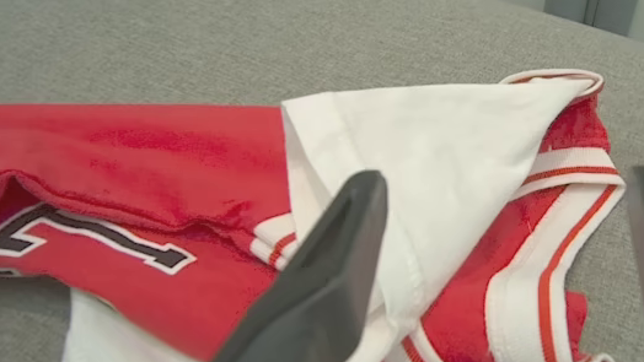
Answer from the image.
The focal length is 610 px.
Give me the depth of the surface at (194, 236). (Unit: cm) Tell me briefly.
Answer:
The surface at (194, 236) is at a depth of 22.8 centimeters.
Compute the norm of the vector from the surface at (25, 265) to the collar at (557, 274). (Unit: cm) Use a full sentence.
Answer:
The segment joining the surface at (25, 265) and the collar at (557, 274) has a length of 16.5 centimeters.
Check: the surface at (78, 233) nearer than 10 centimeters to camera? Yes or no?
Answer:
No.
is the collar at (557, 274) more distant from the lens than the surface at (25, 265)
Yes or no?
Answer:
No.
